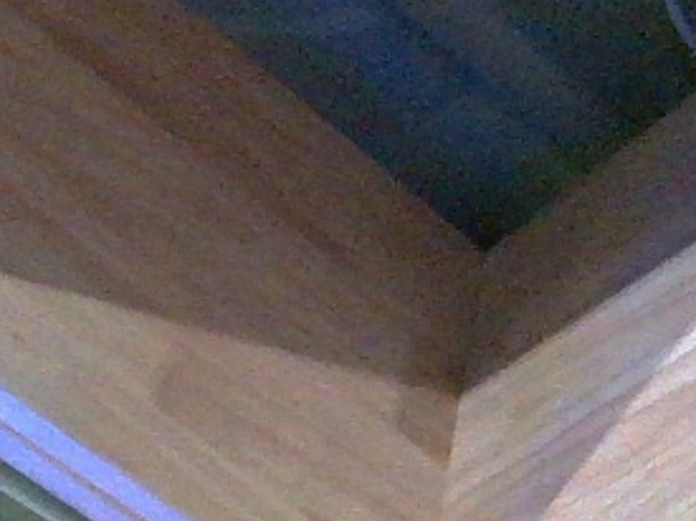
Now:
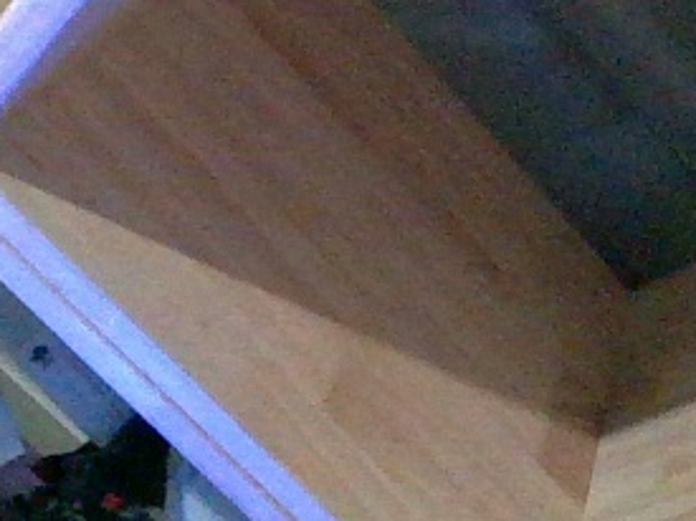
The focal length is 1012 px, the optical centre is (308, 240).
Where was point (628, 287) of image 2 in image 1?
[480, 247]
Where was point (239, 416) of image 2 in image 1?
[62, 421]
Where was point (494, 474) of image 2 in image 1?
[347, 445]
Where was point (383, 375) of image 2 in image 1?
[219, 363]
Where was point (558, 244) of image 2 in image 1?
[402, 215]
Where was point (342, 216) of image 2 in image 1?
[164, 214]
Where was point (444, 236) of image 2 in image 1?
[277, 222]
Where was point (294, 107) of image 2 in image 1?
[105, 115]
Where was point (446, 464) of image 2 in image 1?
[294, 441]
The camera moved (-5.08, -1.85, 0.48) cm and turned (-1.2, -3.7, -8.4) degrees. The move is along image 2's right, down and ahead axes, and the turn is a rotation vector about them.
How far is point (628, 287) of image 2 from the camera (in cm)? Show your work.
Match in image 1: (480, 247)
Lens distortion: small
With the camera's turn undone = (480, 247) rotated by (1.2, 3.7, 8.4) degrees = (546, 256)
Disparity in x = 546 - 628 = -82 px
Pixels from centre = 546 - 308 = 238 px
Depth = (focal length * move right - pixels from centre * move ahead) / disparity = (1012 * (-5.08) - 238 * 0.48) / (-82) = (-5140.96 - 114.24) / (-82) = -5255.2 / (-82) = 64.1 cm
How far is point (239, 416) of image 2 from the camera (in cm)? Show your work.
Match in image 1: (62, 421)
Lens distortion: small
With the camera's turn undone = (62, 421) rotated by (1.2, 3.7, 8.4) degrees = (109, 364)
Disparity in x = 109 - 239 = -130 px
Pixels from centre = 109 - 308 = -199 px
Depth = (focal length * move right - pixels from centre * move ahead) / disparity = (1012 * (-5.08) - (-199) * 0.48) / (-130) = (-5140.96 - (-95.52)) / (-130) = -5045.44 / (-130) = 38.8 cm
